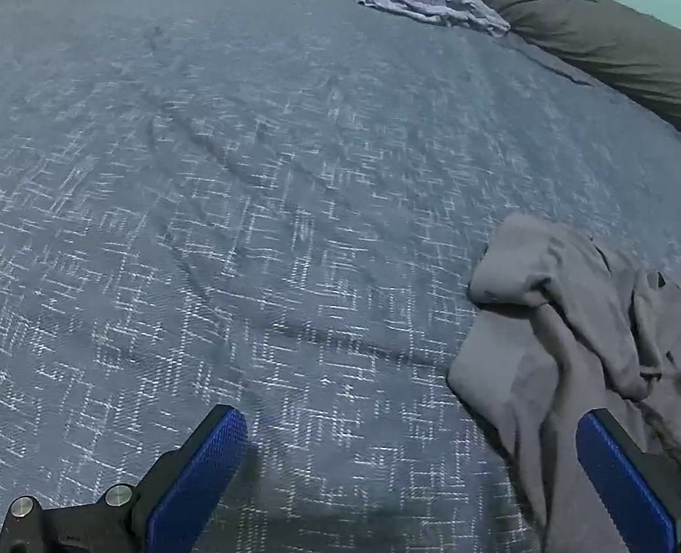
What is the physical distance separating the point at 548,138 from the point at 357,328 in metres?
0.338

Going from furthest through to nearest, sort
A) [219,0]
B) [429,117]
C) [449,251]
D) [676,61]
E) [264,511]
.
[676,61], [219,0], [429,117], [449,251], [264,511]

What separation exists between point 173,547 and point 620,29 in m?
1.011

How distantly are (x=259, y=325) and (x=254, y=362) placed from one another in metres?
0.017

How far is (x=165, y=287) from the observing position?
16.9cm

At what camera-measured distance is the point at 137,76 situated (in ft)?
0.850

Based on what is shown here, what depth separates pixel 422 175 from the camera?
0.873 feet

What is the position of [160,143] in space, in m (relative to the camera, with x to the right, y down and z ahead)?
(-0.111, -0.079, 0.219)

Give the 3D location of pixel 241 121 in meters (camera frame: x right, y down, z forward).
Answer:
(-0.068, -0.101, 0.251)

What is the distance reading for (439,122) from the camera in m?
0.321

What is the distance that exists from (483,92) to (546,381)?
1.156 ft

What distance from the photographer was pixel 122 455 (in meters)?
0.128

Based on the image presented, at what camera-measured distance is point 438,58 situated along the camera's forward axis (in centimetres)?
43.2

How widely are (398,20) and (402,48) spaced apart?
0.119m

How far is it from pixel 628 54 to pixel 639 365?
80.4cm

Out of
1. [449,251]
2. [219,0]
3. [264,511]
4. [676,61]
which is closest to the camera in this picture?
[264,511]

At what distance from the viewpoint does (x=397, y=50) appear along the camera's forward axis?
40.6 centimetres

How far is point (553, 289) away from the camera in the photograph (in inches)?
7.20

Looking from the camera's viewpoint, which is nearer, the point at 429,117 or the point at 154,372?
the point at 154,372

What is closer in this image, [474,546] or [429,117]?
[474,546]

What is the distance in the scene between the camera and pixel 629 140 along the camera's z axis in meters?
0.498

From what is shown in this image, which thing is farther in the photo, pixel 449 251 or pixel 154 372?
pixel 449 251

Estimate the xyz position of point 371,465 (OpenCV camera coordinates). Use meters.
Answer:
(0.010, 0.076, 0.151)
